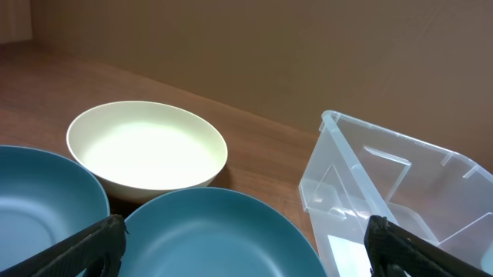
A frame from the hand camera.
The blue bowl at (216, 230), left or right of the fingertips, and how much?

Left by 3.5 centimeters

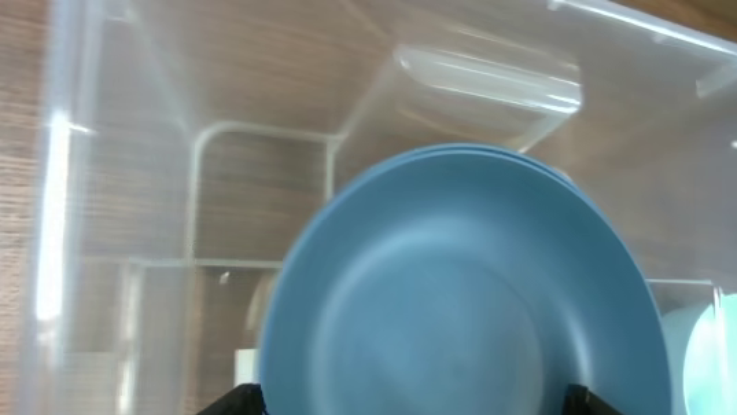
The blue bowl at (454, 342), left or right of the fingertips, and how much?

Right by 2.2 centimeters

